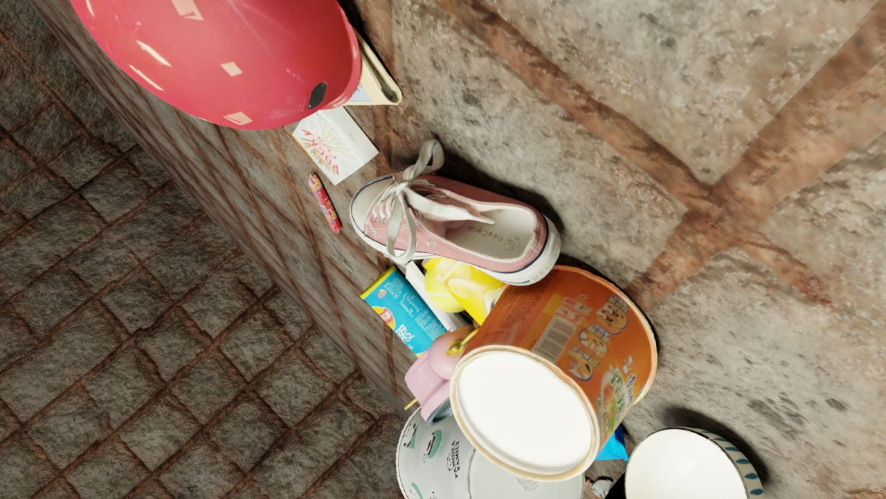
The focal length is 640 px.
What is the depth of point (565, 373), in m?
0.453
